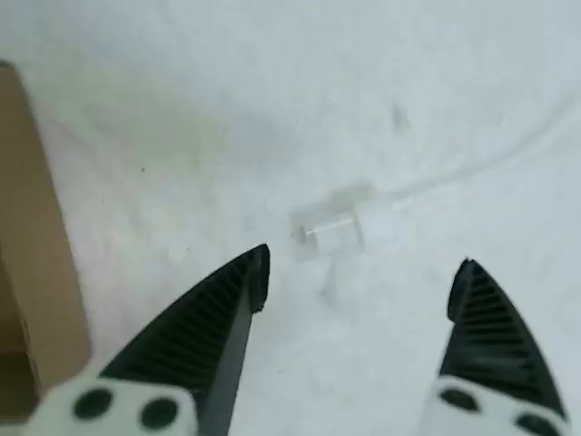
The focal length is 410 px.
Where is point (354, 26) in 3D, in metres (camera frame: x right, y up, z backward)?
(0.029, 0.078, -0.175)

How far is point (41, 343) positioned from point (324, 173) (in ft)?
0.453

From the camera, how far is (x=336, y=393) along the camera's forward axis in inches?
8.74

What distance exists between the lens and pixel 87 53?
0.584 feet

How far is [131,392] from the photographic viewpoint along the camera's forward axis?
76 mm

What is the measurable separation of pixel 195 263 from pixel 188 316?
0.337 ft

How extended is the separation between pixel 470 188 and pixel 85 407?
17.6cm

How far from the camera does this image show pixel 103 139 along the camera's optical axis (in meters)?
0.187

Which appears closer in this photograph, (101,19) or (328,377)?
(101,19)

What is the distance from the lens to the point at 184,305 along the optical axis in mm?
106

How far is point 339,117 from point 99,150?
0.110 meters

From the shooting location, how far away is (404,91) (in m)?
0.181

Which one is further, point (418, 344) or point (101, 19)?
point (418, 344)

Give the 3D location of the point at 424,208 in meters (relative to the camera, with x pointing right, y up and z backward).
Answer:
(0.066, 0.002, -0.195)

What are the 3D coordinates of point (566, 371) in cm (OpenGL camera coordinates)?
(14.9, -8.5, -21.8)

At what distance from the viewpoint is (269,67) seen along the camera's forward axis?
17.9cm

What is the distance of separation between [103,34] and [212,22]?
0.047m

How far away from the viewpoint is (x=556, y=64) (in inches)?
7.01

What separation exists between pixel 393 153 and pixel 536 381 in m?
0.124

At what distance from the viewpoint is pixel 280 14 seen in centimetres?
17.3

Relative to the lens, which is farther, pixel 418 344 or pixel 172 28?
pixel 418 344
